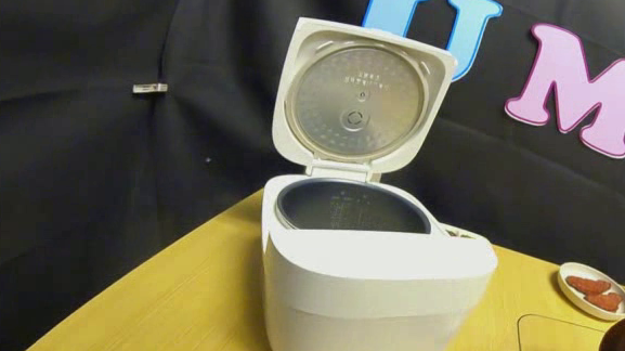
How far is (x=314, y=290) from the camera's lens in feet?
0.854

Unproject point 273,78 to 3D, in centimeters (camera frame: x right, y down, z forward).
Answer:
(-11.2, -29.6, 89.4)

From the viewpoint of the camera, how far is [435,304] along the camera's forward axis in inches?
11.02

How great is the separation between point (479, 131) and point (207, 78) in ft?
2.406

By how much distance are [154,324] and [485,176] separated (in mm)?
791

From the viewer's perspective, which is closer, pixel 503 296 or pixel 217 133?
pixel 503 296

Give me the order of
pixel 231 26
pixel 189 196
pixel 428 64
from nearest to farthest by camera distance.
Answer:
pixel 428 64
pixel 231 26
pixel 189 196

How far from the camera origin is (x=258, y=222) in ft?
2.271

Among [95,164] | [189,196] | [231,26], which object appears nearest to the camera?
[95,164]

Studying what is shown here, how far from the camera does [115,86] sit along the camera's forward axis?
2.533 feet

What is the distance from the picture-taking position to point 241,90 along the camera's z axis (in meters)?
0.922

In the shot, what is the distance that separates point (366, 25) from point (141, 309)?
2.712 ft

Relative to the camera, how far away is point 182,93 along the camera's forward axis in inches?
36.48

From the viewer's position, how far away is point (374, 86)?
0.490m

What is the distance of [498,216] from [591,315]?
383 mm

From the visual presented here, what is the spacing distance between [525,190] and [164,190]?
3.319ft

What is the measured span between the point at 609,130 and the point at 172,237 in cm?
128.1

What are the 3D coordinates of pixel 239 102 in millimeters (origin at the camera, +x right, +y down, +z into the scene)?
(-206, -233, 932)

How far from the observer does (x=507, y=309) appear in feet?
1.619

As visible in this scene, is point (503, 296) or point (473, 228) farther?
point (473, 228)

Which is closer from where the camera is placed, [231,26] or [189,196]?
[231,26]

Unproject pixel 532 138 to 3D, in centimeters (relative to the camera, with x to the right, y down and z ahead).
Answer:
(52.5, -12.8, 72.3)

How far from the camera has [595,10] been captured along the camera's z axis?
22.07 inches
